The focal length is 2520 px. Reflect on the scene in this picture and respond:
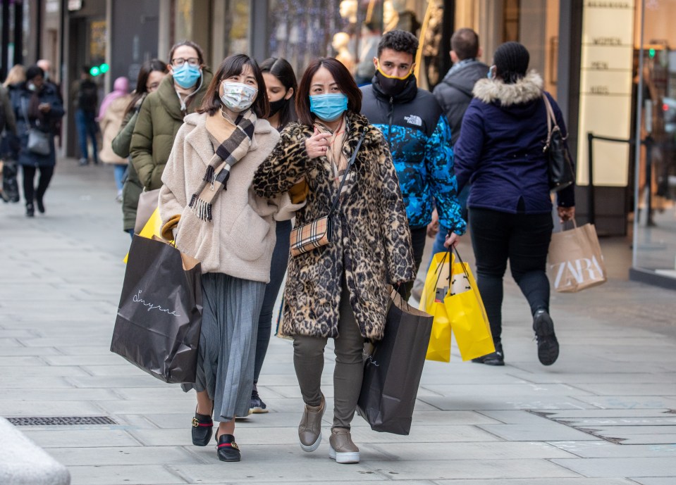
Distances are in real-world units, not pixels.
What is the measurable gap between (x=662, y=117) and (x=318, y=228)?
1345 centimetres

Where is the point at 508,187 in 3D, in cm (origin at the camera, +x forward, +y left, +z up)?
(1416, -96, 31)

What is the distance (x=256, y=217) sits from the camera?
33.2 ft

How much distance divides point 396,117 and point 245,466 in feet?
8.61

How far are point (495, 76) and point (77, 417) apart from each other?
4048mm

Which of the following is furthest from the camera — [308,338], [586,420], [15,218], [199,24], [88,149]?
[88,149]

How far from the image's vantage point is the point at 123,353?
1019cm

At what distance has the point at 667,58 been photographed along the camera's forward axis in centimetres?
2291

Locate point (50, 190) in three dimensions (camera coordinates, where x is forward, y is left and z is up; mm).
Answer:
(39687, 4536, 823)

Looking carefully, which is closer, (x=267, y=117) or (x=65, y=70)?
(x=267, y=117)

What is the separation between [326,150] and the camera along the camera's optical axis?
9805 mm

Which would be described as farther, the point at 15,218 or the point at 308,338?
the point at 15,218

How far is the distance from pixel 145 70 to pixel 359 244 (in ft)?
27.3

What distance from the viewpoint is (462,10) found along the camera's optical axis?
100.0 feet

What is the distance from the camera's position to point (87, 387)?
12758 mm

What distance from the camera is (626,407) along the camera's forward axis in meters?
12.5

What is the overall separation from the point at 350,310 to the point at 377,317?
15cm

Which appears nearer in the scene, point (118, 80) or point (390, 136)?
point (390, 136)

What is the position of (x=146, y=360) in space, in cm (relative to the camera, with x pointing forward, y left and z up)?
(987, 75, -46)

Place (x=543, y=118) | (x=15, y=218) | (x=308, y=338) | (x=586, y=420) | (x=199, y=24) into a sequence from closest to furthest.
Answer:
1. (x=308, y=338)
2. (x=586, y=420)
3. (x=543, y=118)
4. (x=15, y=218)
5. (x=199, y=24)

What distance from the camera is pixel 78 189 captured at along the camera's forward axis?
40750 mm

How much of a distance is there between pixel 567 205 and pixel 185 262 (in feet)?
17.4

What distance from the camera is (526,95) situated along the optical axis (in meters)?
14.0
